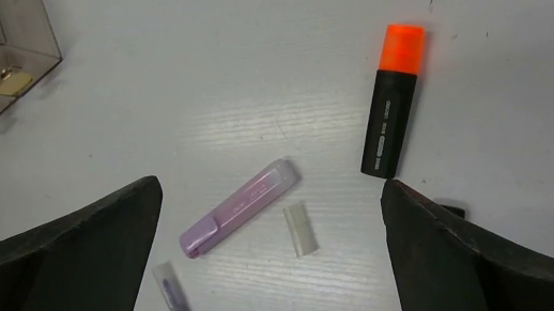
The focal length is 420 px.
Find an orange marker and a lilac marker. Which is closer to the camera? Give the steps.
Orange marker: at (402, 47), depth ≈ 28.2 cm
Lilac marker: at (279, 175), depth ≈ 32.5 cm
Compare the depths: 28.2 < 32.5
Closer: orange marker
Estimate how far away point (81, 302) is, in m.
0.09
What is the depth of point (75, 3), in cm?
44.5
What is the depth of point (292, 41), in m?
0.33
